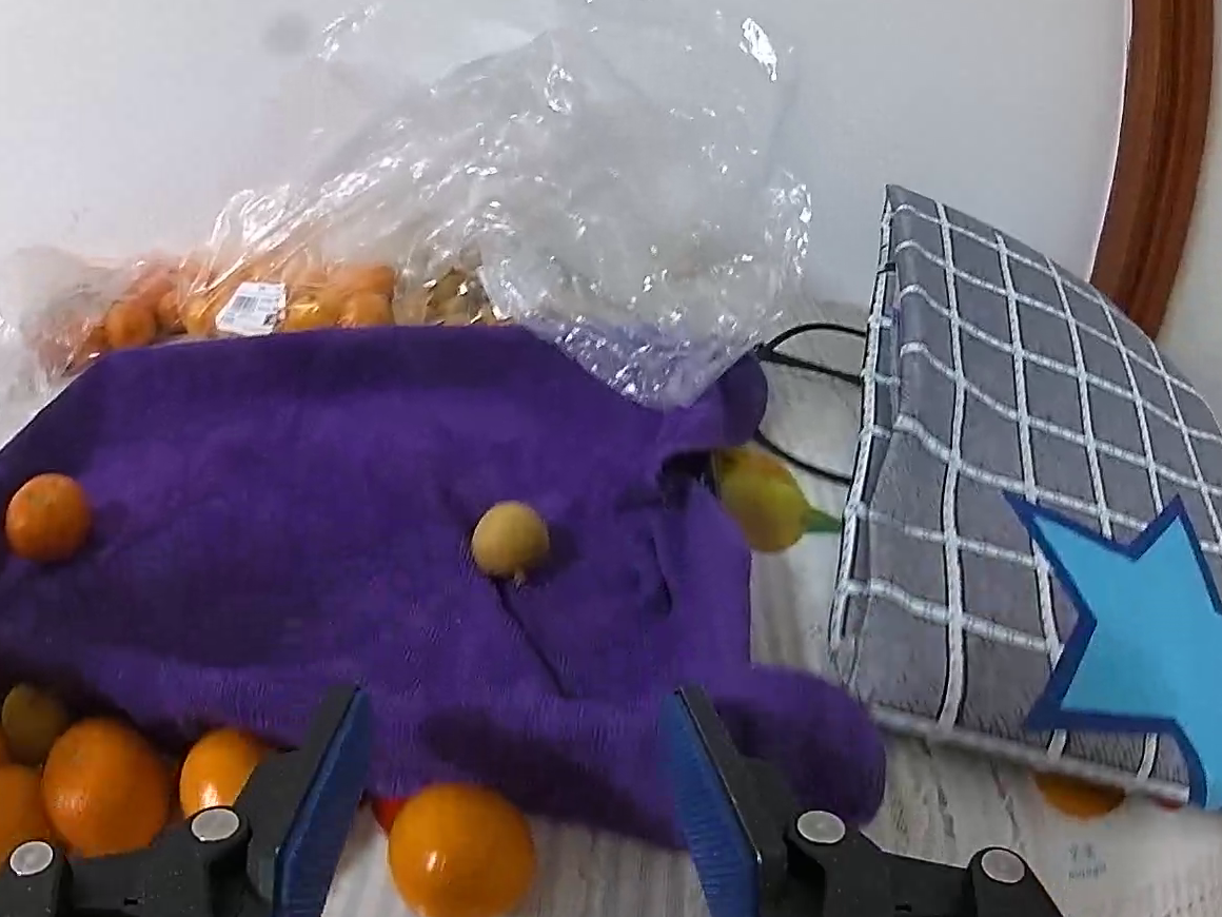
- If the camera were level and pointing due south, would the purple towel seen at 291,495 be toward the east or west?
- east
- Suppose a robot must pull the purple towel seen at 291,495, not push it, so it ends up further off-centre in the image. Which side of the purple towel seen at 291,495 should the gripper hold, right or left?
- left
